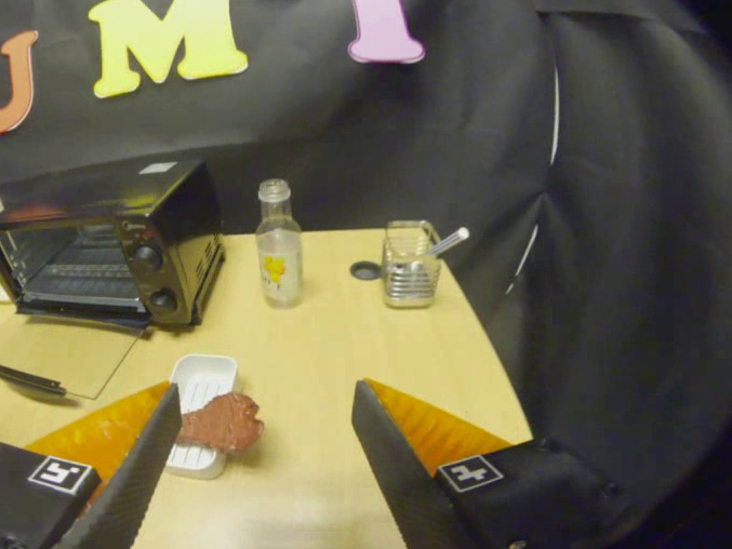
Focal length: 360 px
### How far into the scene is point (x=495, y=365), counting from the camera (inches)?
I'd say 14.8 inches.

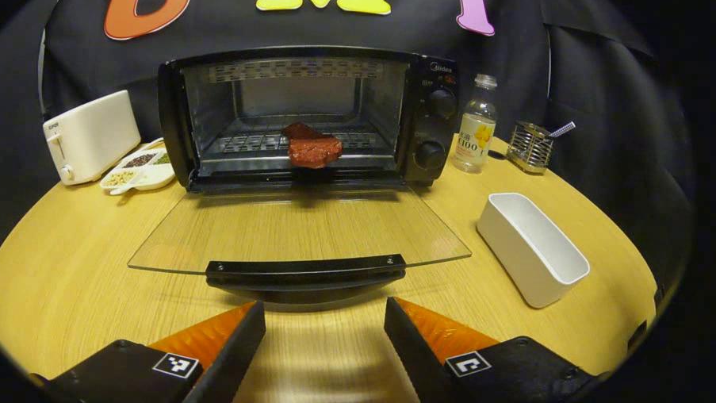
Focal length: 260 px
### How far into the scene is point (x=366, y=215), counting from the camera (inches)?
I'd say 10.6 inches.

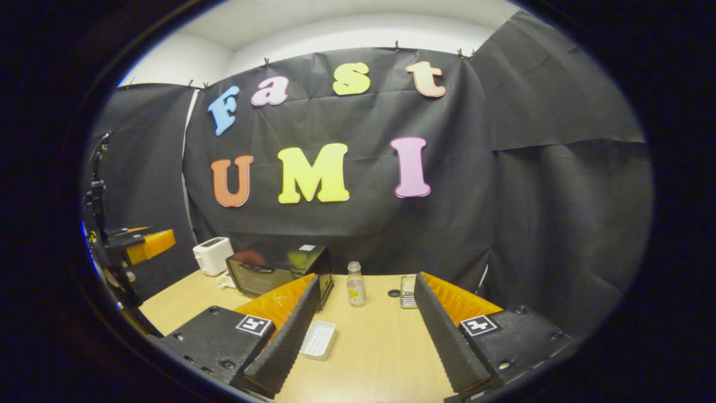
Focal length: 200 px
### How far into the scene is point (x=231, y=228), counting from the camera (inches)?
I'd say 35.3 inches.

